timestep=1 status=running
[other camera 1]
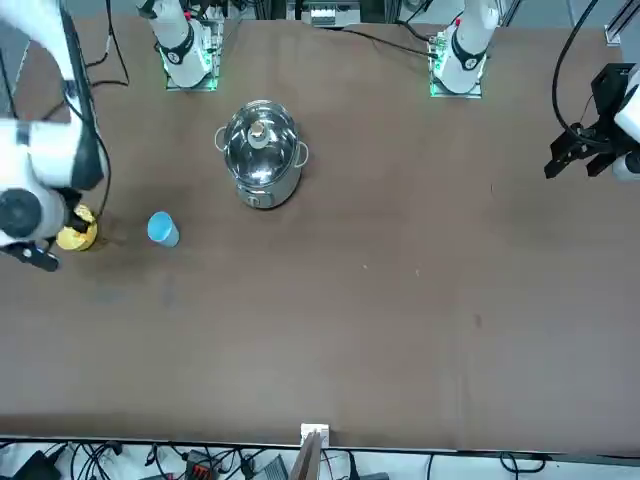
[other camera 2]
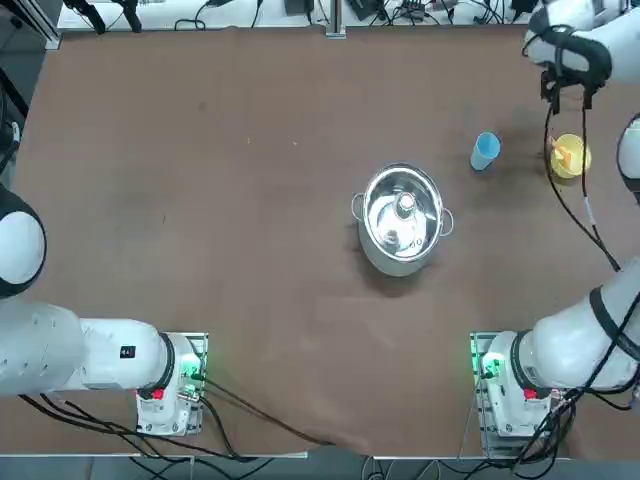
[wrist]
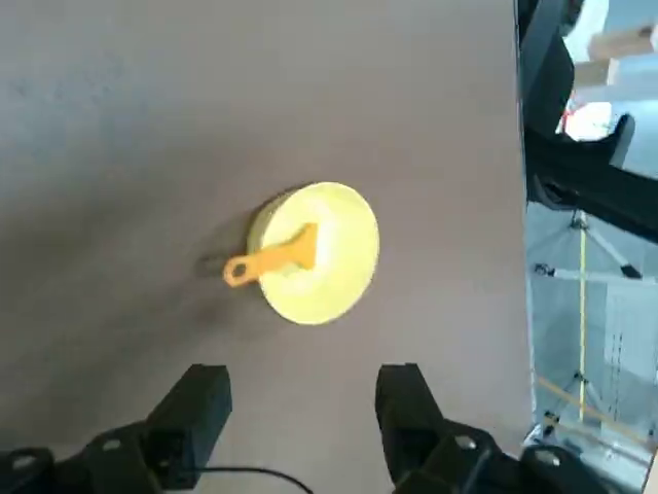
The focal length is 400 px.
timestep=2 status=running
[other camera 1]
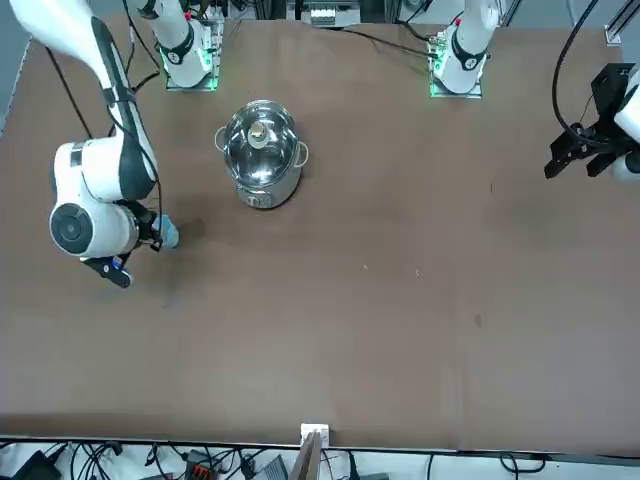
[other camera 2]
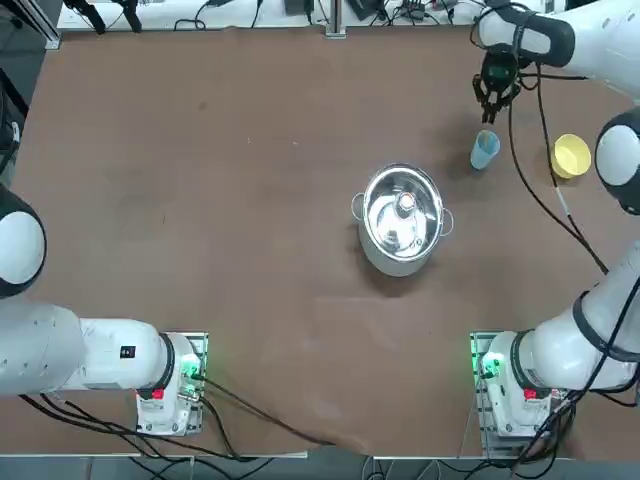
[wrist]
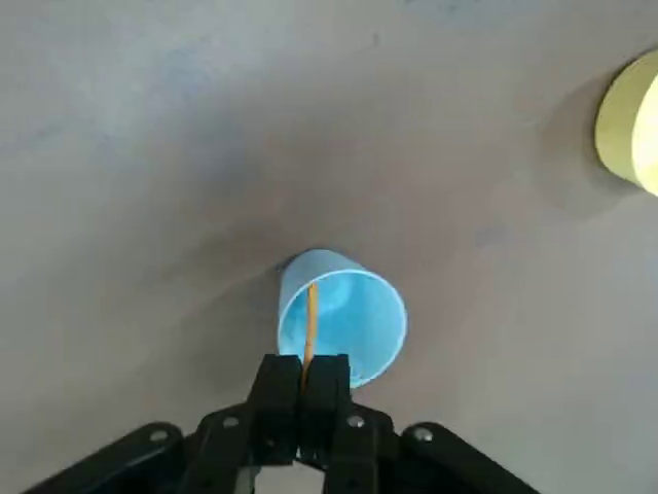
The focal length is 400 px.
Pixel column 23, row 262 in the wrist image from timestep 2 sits 251 mm from the camera.
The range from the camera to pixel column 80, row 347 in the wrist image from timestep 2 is 280 mm.
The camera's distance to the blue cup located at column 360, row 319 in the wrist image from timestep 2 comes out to 288 mm.
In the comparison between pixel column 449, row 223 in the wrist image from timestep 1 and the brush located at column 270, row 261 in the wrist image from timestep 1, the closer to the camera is the brush located at column 270, row 261 in the wrist image from timestep 1.
